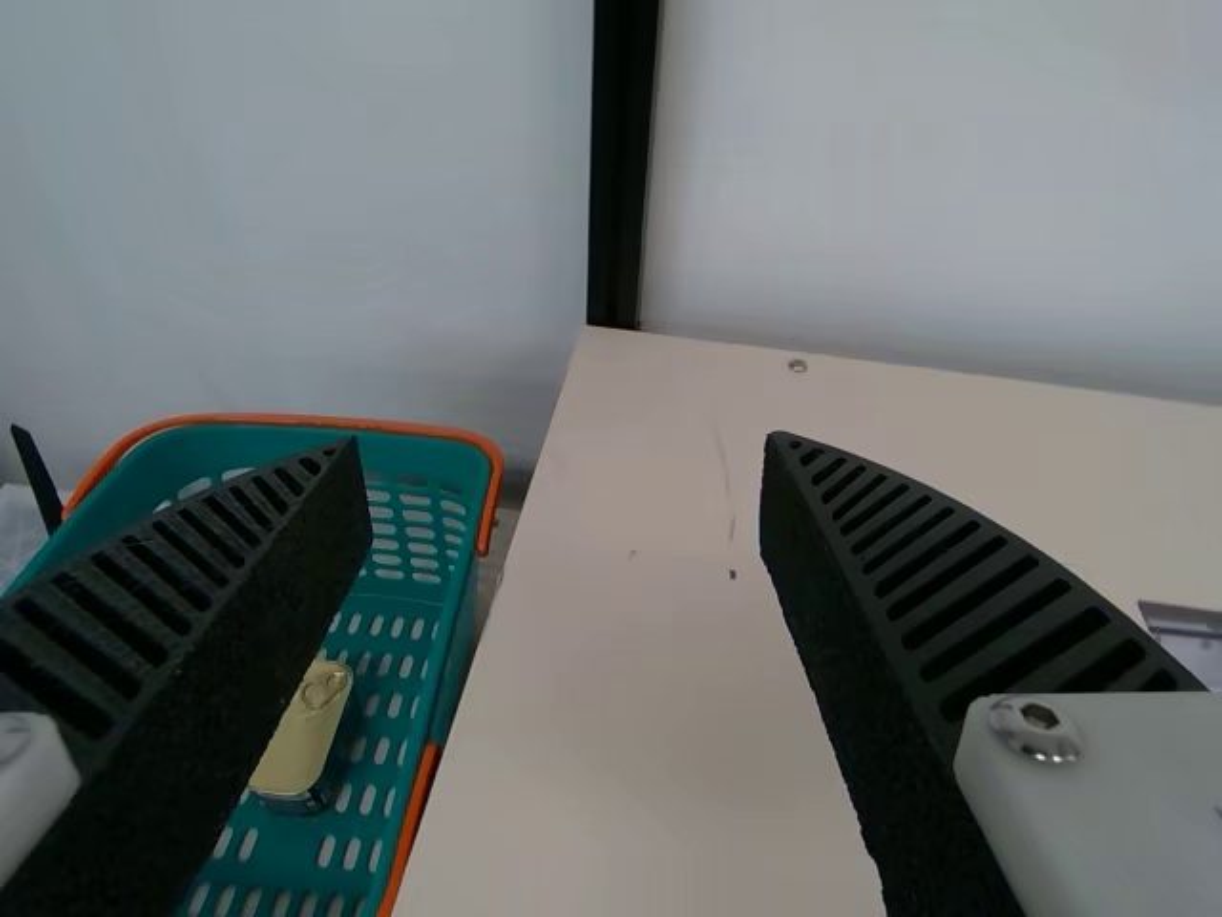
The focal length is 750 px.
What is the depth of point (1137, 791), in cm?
6.0
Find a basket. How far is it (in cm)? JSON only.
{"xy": [401, 631], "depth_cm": 63.9}
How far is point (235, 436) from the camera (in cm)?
57.3
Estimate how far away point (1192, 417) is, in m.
0.52
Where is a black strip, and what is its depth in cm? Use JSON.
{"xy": [604, 276], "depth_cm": 56.7}
